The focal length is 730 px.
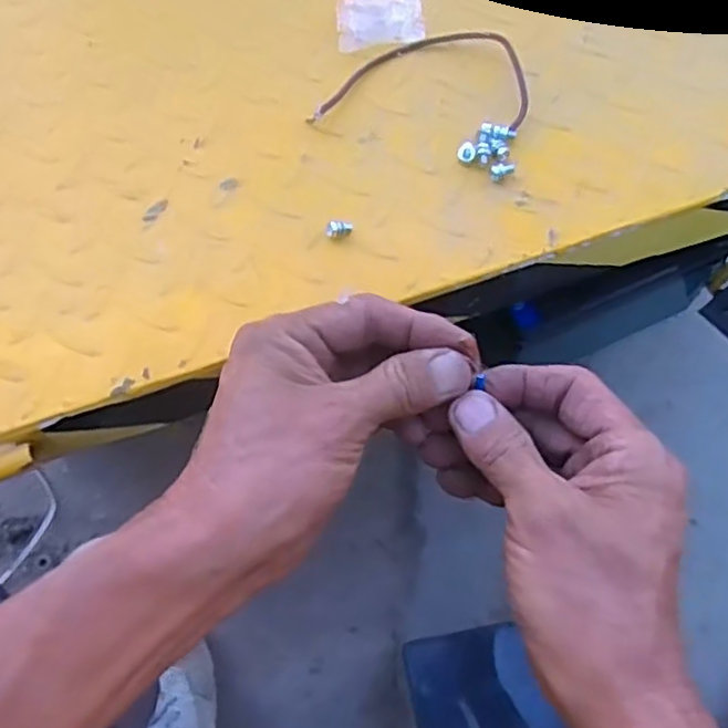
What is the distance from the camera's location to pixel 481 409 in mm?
302

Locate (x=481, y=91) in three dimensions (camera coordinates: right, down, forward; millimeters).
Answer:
(64, -147, 396)

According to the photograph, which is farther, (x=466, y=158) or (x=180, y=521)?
(x=466, y=158)

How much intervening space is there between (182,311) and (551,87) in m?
0.232

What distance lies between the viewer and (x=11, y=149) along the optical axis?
0.397 m

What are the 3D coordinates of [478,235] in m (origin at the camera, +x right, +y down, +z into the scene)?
(0.058, -0.065, 0.368)

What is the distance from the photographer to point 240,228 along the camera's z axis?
0.378 metres

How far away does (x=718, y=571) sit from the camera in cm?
70.2

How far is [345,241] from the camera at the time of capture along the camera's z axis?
37.2cm

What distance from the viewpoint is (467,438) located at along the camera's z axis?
30.0cm

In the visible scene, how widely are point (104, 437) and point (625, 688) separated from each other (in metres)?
0.269

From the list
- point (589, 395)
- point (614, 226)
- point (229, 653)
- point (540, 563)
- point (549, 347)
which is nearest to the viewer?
point (540, 563)

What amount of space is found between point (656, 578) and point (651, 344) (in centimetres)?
55.6

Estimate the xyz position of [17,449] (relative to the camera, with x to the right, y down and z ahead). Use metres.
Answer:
(-0.166, 0.041, 0.350)

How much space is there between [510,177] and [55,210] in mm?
238

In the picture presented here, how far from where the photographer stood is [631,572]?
0.253 meters

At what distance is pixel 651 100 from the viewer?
1.309 feet

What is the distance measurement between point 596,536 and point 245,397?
13.8 centimetres

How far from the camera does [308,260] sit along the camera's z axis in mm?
368

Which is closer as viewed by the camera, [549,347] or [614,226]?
[614,226]

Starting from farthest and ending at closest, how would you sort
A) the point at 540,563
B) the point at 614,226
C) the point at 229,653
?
the point at 229,653
the point at 614,226
the point at 540,563

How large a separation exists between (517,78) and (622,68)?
64 mm

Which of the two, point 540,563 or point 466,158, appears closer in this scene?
point 540,563
